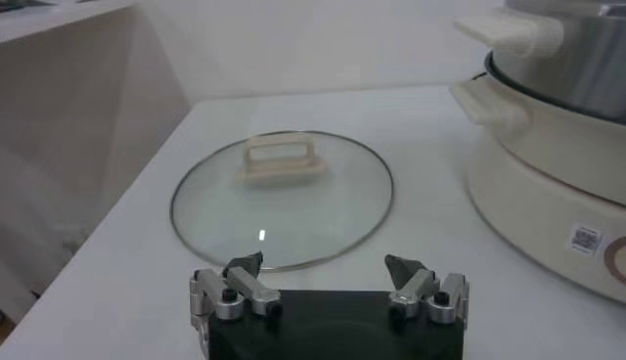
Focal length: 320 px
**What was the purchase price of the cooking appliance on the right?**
The photo cannot tell.

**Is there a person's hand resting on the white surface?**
No, there is not.

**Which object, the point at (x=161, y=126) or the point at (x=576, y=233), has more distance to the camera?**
The point at (x=161, y=126)

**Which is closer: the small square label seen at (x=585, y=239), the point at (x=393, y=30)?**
The small square label seen at (x=585, y=239)

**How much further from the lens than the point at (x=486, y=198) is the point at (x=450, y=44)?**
29.1 cm

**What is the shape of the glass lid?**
It is round.

